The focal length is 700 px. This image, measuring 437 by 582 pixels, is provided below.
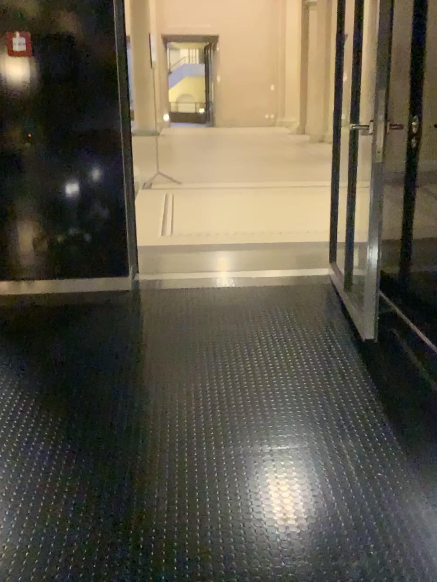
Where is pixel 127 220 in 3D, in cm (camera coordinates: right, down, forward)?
(-56, -44, 431)

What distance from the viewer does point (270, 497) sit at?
95.0 inches

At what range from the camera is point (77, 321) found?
398 cm

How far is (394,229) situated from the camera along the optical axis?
3.89 metres

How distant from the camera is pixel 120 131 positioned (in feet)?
13.6

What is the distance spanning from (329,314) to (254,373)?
0.83 meters

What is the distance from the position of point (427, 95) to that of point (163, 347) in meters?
1.94

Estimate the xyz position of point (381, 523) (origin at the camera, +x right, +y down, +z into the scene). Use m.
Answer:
(0.53, 0.76, 2.27)

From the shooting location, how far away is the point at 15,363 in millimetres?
3449

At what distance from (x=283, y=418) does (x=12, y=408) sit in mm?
1149

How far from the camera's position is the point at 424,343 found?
3278 mm

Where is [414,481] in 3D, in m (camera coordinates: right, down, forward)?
(0.70, 0.67, 2.47)

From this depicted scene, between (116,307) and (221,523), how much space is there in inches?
80.2

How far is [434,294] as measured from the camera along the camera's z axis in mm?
3594

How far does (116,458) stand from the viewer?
2.66 meters

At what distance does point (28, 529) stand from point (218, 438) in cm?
80

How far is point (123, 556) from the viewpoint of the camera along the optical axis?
2.16 meters
